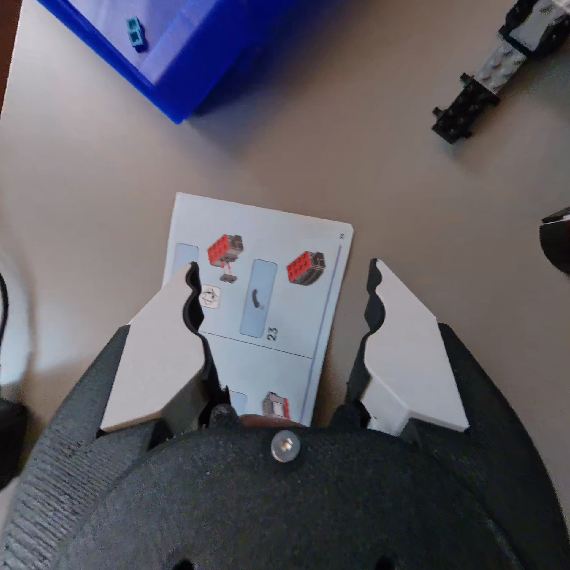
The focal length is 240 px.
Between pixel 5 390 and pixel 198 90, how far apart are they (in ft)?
0.91

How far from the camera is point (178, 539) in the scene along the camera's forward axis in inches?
1.54

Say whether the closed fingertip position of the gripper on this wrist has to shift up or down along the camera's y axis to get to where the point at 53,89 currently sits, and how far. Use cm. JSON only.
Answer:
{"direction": "up", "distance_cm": 12.7}

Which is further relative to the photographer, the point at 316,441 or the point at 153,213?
the point at 153,213

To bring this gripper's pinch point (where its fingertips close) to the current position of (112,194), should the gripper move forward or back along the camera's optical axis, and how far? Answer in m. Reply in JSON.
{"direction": "forward", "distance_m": 0.025}

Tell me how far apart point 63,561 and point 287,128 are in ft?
0.65

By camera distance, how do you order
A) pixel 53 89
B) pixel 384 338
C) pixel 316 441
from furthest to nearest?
pixel 53 89 > pixel 384 338 > pixel 316 441

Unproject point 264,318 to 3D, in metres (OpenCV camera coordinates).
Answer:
(-0.014, 0.024, 0.172)

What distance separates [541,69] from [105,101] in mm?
286

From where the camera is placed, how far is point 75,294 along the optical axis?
0.19 metres

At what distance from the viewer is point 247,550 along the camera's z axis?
0.04 m

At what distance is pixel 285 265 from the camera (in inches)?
6.65

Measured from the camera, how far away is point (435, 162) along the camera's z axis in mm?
155

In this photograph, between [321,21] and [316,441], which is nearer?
[316,441]

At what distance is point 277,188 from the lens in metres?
0.17

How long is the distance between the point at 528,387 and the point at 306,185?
0.20 meters

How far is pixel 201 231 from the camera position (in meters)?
0.17

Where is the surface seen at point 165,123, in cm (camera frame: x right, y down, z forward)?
(-8.5, -11.4, 17.0)

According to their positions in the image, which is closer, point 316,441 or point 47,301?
point 316,441

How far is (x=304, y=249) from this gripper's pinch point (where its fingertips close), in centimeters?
2.2

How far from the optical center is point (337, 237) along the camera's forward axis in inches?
6.47

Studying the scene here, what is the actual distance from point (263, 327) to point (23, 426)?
8.52 inches

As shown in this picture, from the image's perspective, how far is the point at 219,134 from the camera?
0.547ft

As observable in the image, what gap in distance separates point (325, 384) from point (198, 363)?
12.4 cm

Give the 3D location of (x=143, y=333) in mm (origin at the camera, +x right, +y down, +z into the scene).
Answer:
(-49, 17, 83)

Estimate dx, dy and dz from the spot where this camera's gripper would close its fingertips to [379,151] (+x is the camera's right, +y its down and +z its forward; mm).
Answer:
(62, -72, 6)

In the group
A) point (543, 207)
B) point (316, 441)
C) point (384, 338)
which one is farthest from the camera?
point (543, 207)
